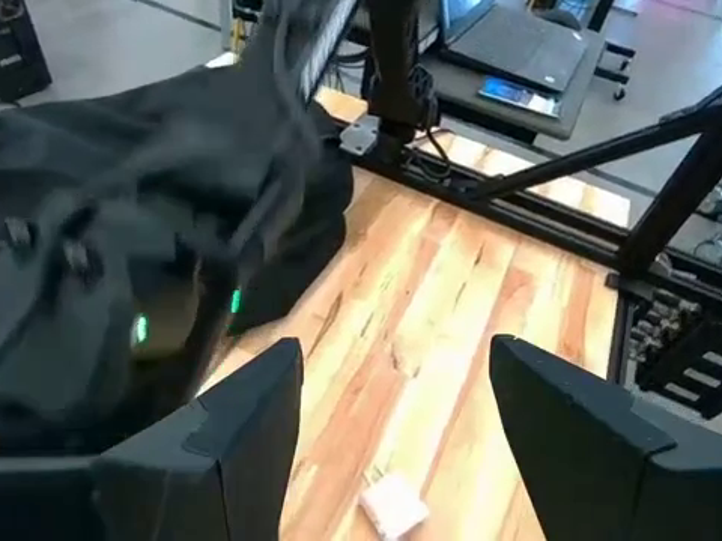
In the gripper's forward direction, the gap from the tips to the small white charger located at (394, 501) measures 0.232 metres.
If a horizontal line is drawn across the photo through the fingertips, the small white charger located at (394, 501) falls below it.
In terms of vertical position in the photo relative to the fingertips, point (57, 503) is further down.
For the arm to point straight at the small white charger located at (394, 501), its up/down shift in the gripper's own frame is 0.273 metres down.
